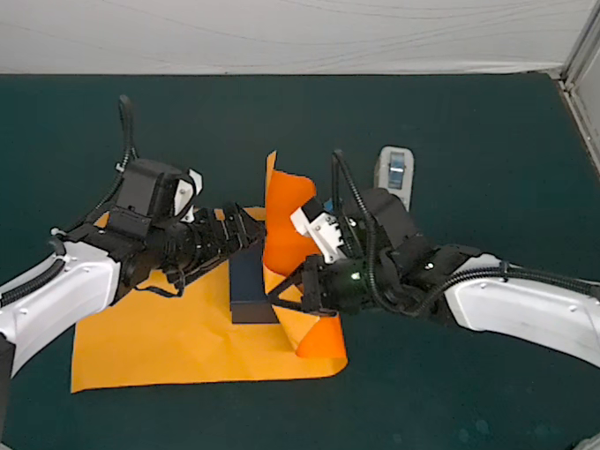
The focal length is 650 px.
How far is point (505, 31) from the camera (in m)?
1.21
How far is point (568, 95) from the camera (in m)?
1.26
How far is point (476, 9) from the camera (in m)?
1.18
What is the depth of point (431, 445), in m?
0.82
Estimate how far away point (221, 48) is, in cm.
122.5
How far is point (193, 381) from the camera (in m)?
0.86
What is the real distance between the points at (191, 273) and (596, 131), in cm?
86.9
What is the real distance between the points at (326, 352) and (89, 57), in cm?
72.2
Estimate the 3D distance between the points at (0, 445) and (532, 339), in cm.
45.2
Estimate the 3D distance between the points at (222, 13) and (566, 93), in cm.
69.3
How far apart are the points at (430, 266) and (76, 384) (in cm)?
50.1
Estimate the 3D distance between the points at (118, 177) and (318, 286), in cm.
26.6
